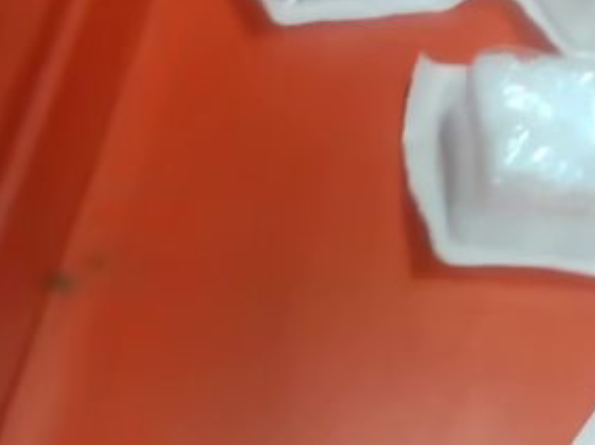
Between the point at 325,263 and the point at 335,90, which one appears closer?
the point at 325,263

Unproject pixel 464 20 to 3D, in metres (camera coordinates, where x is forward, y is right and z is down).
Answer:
(0.392, 0.050, -0.061)

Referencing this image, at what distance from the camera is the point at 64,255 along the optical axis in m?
0.33

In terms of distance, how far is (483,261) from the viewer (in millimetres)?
335

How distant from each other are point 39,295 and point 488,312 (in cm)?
11.3

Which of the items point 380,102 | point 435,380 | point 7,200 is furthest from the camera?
point 380,102

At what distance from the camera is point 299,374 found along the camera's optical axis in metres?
0.32

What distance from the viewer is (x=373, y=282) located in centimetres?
33.3

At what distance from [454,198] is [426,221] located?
0.01m

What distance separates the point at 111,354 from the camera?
0.31 metres

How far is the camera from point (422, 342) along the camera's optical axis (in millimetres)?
325

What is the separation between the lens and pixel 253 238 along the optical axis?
0.34m

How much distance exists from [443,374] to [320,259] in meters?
0.04

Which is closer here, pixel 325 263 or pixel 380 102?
pixel 325 263

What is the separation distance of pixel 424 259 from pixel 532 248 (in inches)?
1.12

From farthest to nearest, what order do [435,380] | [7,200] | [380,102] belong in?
[380,102]
[435,380]
[7,200]

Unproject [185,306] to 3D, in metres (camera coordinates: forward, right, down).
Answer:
(0.324, -0.028, 0.021)

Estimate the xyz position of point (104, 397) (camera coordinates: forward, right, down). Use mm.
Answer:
(307, -46, 42)

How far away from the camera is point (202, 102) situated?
36.3cm

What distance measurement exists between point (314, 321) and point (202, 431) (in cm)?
4.2

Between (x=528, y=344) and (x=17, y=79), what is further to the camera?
(x=528, y=344)

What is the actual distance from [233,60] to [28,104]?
107 millimetres

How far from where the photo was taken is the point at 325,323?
0.33 m
